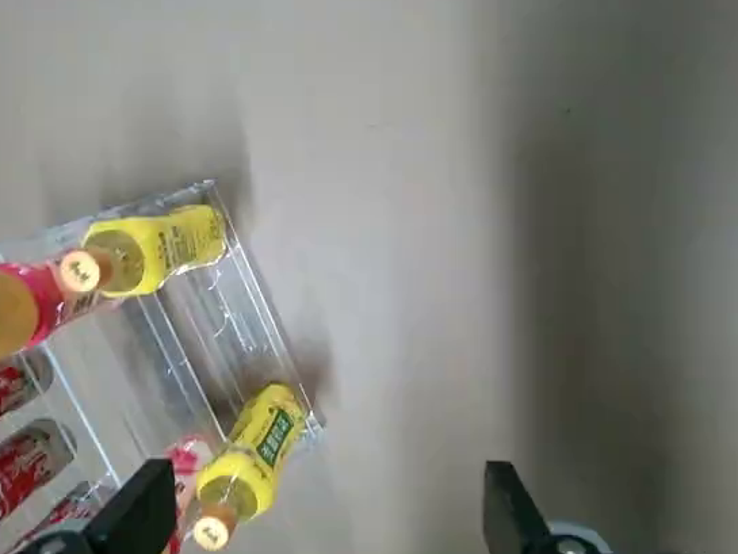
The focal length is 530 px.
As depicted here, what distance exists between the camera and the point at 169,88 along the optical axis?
1.796 feet

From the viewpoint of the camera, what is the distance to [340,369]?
0.595 metres

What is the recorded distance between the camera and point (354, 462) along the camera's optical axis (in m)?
0.618

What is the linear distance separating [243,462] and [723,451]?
518 mm

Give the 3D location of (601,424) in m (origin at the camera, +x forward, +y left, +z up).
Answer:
(0.580, -0.259, -0.165)

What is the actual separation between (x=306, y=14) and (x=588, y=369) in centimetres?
46.9

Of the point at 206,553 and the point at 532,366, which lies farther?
the point at 206,553

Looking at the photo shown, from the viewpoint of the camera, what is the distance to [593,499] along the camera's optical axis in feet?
1.966

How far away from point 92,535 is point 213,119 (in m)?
0.507

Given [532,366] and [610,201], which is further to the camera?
[532,366]

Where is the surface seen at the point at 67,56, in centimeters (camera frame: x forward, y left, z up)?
(55.0, 31.6, 23.1)

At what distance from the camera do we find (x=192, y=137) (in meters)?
0.555

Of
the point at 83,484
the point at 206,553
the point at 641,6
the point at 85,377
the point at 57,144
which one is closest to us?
the point at 83,484

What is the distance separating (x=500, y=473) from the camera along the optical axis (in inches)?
5.04

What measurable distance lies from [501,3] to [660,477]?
0.533 metres

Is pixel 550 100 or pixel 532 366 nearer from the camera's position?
pixel 550 100

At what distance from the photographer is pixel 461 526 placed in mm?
622

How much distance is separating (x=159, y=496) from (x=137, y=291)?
1.020 ft

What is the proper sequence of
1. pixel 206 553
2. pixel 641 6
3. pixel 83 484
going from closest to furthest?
pixel 83 484
pixel 641 6
pixel 206 553

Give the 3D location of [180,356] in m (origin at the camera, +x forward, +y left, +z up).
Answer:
(0.603, 0.219, -0.093)

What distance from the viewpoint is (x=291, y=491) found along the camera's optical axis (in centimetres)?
63.3

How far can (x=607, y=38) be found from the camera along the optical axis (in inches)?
19.80

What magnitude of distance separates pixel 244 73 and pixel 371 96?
13.2 centimetres
